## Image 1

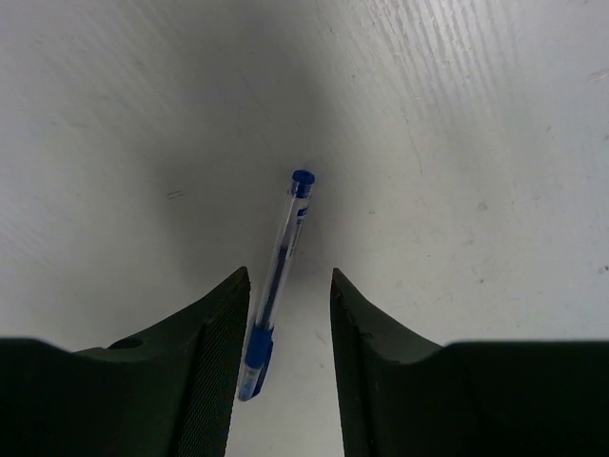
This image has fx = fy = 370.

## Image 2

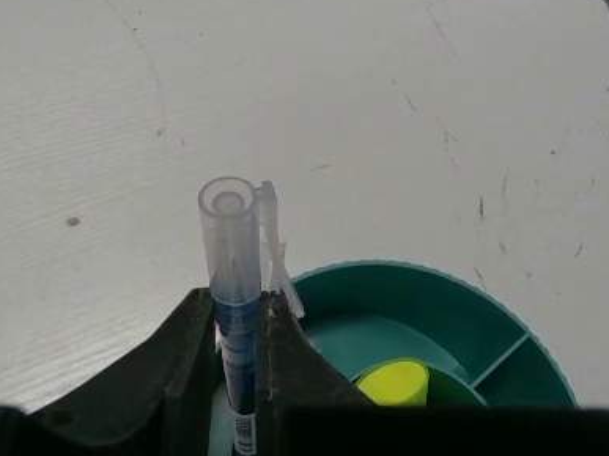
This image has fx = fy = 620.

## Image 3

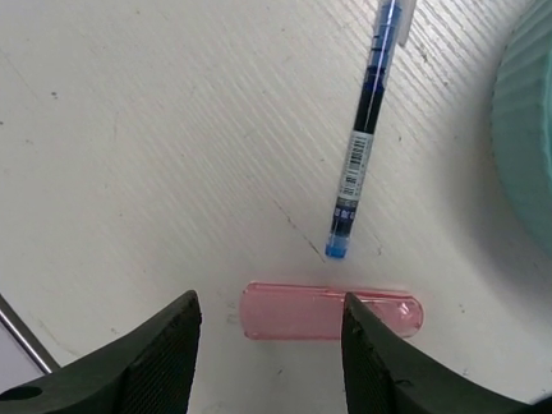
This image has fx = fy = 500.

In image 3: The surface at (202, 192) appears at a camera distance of 24.5 cm.
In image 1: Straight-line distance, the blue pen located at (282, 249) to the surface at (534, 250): 10.7 cm.
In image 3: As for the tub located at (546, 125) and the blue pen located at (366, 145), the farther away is the blue pen.
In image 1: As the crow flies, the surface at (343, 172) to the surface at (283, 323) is 8.7 cm.
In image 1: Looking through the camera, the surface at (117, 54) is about 11.6 cm away.
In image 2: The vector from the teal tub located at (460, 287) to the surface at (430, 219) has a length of 12.0 cm.
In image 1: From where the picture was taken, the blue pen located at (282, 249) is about 15.8 cm away.
